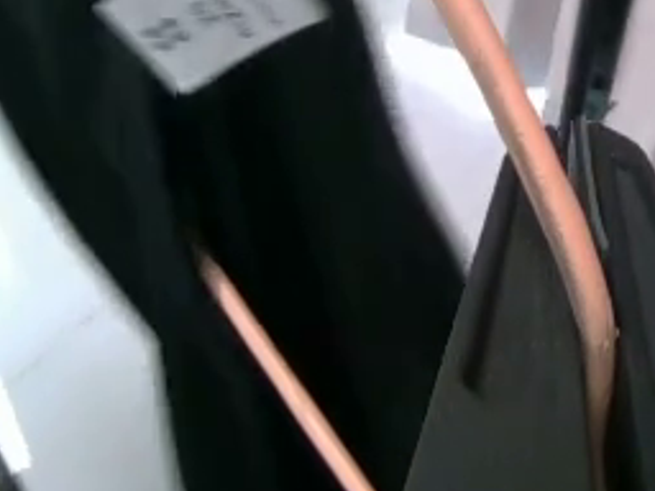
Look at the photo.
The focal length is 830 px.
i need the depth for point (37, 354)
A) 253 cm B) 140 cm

B)

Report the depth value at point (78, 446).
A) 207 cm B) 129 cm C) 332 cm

B)

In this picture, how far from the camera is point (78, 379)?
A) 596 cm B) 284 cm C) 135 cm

C)

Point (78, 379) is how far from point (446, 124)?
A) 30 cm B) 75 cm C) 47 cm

B)

